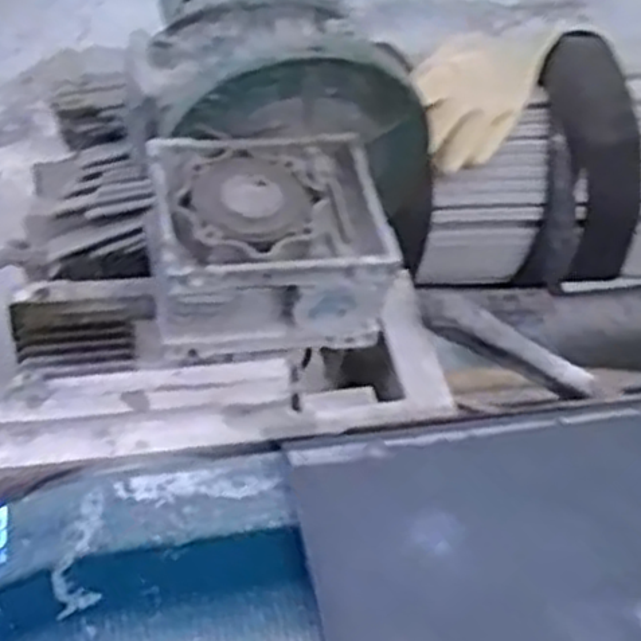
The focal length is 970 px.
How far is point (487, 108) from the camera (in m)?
0.879
